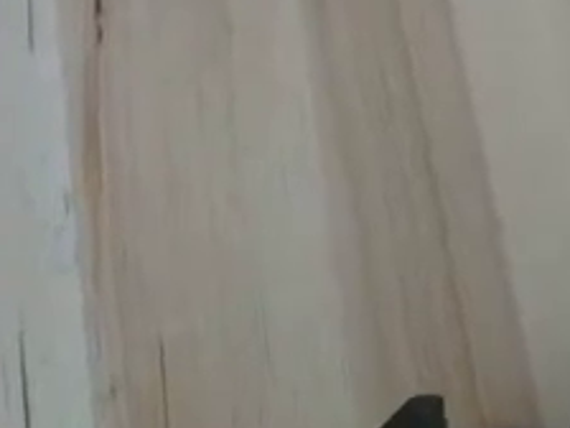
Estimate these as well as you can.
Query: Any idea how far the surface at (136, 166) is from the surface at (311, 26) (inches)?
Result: 1.6
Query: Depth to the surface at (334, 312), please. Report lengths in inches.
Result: 5.5
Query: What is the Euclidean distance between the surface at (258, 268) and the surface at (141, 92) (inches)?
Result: 1.5
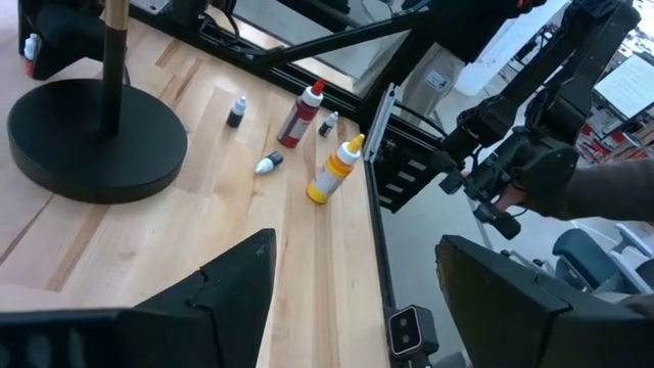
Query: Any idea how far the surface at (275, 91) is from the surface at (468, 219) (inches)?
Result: 88.3
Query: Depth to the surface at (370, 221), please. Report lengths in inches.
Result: 19.7
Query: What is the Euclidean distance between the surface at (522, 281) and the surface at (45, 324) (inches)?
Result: 3.2
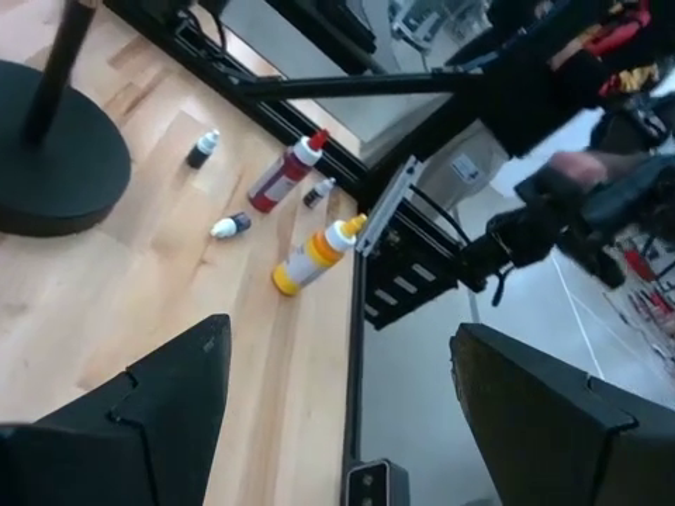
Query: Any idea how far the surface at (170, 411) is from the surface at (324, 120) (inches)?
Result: 28.4
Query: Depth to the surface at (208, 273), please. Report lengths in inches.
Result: 16.1
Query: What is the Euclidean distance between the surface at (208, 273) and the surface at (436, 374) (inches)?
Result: 77.9
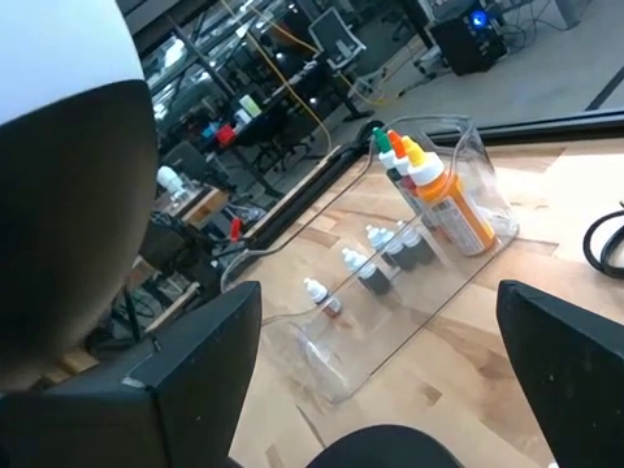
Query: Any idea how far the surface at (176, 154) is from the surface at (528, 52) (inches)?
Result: 122.9
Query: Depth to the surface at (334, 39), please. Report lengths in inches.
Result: 187.8
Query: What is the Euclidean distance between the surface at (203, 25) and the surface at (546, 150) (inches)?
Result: 173.1
